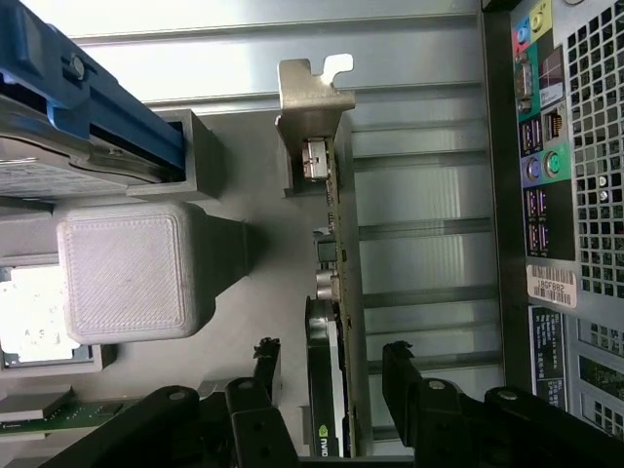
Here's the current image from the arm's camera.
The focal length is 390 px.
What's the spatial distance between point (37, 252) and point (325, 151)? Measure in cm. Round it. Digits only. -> 18
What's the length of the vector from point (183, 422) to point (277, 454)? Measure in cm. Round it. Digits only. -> 3
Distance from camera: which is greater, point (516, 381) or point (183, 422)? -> point (516, 381)
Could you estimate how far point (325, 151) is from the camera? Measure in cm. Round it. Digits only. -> 14
